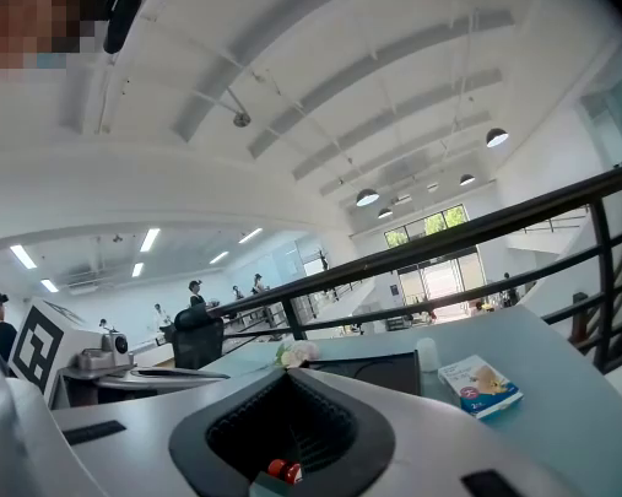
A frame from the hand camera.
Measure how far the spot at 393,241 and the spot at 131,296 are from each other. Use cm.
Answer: 913.9 cm.
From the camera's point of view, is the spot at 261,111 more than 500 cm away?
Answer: No.
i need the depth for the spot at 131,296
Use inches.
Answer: 167.4 in.
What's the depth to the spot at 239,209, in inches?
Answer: 119.2 in.
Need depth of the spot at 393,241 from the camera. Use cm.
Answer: 656.5 cm.
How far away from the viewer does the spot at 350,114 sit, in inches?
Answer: 137.4 in.
